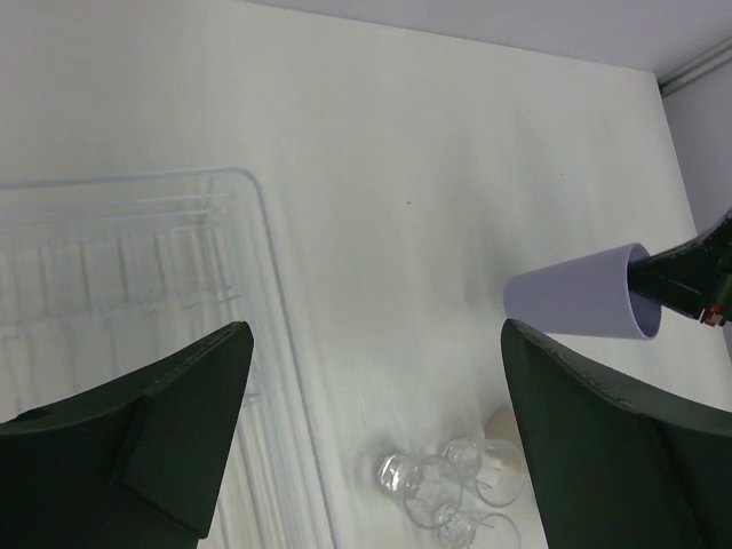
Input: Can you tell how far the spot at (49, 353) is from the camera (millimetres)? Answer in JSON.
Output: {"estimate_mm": 366}
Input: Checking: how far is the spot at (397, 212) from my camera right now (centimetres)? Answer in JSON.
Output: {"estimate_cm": 52.8}
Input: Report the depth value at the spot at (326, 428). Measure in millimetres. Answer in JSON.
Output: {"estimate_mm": 448}
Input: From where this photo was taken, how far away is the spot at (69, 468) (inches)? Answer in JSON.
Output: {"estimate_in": 2.5}
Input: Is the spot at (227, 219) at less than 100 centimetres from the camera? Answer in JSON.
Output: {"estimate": true}
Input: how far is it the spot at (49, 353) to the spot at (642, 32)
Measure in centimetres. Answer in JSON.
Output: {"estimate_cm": 87.3}
